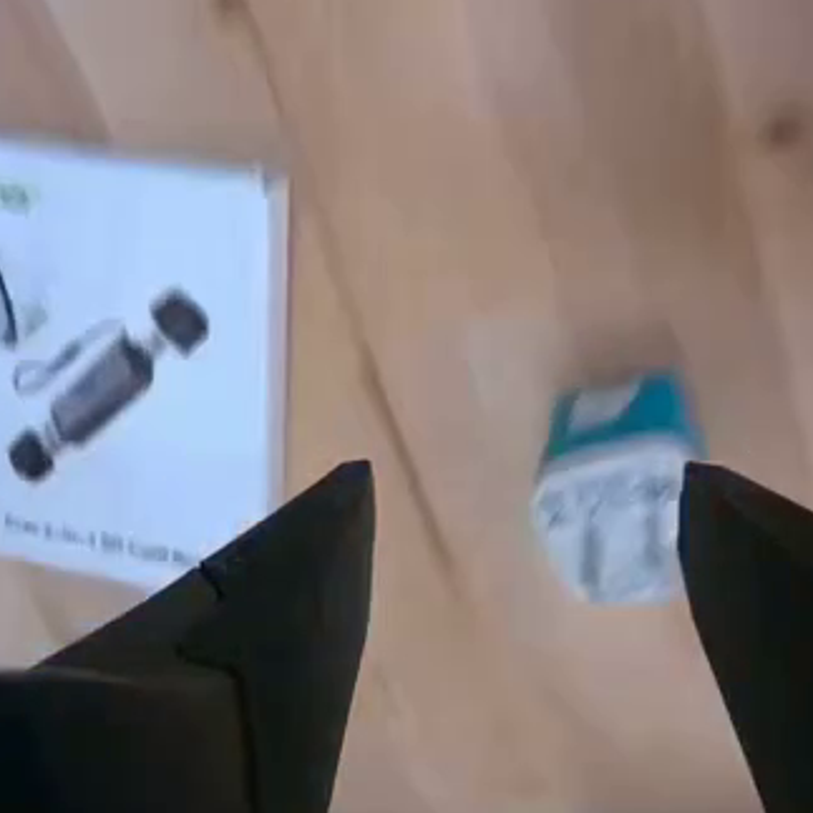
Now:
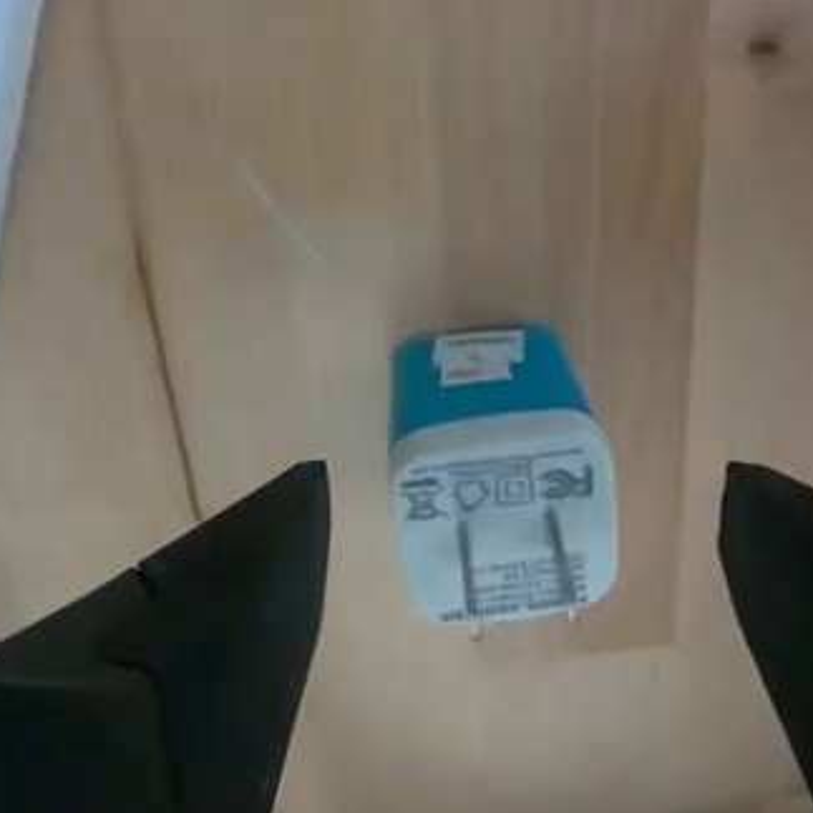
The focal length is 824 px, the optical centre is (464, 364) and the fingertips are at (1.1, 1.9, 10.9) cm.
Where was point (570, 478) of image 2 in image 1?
[657, 485]
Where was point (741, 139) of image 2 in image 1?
[782, 207]
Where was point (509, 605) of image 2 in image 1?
[636, 588]
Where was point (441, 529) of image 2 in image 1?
[575, 533]
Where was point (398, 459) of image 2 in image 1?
[537, 482]
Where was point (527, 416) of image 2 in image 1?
[621, 440]
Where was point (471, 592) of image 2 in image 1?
[602, 577]
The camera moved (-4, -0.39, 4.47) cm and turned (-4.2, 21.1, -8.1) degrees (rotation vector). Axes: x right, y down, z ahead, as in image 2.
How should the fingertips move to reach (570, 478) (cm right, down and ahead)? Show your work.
In image 1: (657, 485)
Lens distortion: small
Without the rotation = (657, 485) rotated by (4.2, -21.1, 8.1) degrees = (336, 426)
Shift in x = 336 - 570 = -234 px
Pixels from centre = 336 - 464 = -128 px
Depth = (focal length · move right - pixels from centre · move ahead) / shift = (824 · (-4) - (-128) · 4.47) / (-234) = (-3296 - (-572.16)) / (-234) = -2723.84 / (-234) = 11.6 cm
Right of the camera = (x - centre x) · depth / focal length = (570 - 464) · 11.6 / 824 = 1.5 cm
Down from the camera = (y - centre y) · depth / focal length = (478 - 364) · 11.6 / 824 = 1.6 cm
From the fingertips = (right, down, depth) - fingertips = (1.5, 1.6, 11.6) - (1.1, 1.9, 10.9) = (0.4, -0.3, 0.7) cm
Would closing now pinch that exact spot? maybe
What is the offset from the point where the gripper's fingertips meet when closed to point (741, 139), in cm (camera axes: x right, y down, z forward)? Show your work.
In image 1: (782, 207)
Lens distortion: small
Without the rotation = (782, 207) rotated by (4.2, -21.1, 8.1) degrees = (489, 180)
Shift in x = 489 - 741 = -252 px
Pixels from centre = 489 - 464 = 25 px
Depth = (focal length · move right - pixels from centre · move ahead) / shift = (824 · (-4) - 25 · 4.47) / (-252) = (-3296 - 111.75) / (-252) = -3407.75 / (-252) = 13.5 cm
Right of the camera = (x - centre x) · depth / focal length = (741 - 464) · 13.5 / 824 = 4.5 cm
Down from the camera = (y - centre y) · depth / focal length = (139 - 364) · 13.5 / 824 = -3.7 cm
From the fingertips = (right, down, depth) - fingertips = (4.5, -3.7, 13.5) - (1.1, 1.9, 10.9) = (3.4, -5.6, 2.6) cm
Would closing now pinch that exact spot? no
